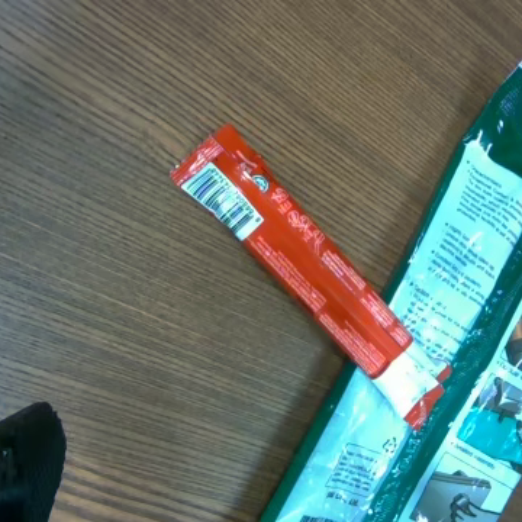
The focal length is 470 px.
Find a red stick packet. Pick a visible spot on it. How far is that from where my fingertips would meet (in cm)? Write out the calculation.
Where the fingertips would meet: at (304, 428), depth ≈ 9.5 cm
Red stick packet: at (222, 174), depth ≈ 19.3 cm
Forward = object depth - fingertip depth = 19.3 - 9.5 = 9.8 cm
Right of the fingertips ≈ -3.5 cm
Down from the fingertips ≈ -6.9 cm
Total distance = √(forward² + right² + down²) = √(9.8² + (-3.5)² + (-6.9)²) = 12.5 cm
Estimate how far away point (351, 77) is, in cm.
21.3
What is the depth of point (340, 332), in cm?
20.9
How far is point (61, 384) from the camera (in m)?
0.182
